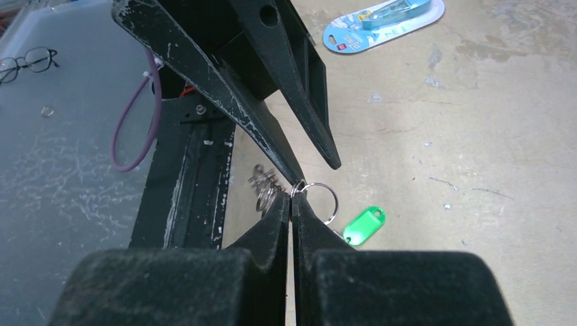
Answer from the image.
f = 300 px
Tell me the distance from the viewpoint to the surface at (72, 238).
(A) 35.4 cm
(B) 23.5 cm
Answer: A
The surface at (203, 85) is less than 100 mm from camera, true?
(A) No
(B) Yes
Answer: A
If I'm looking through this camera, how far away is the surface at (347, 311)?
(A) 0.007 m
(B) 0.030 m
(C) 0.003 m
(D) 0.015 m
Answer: B
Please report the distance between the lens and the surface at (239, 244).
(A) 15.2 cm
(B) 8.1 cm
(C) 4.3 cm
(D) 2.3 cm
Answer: B
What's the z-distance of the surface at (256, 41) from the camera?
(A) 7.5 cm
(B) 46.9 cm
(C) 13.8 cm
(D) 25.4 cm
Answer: C
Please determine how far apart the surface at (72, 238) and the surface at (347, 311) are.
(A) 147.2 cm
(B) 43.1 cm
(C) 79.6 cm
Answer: B
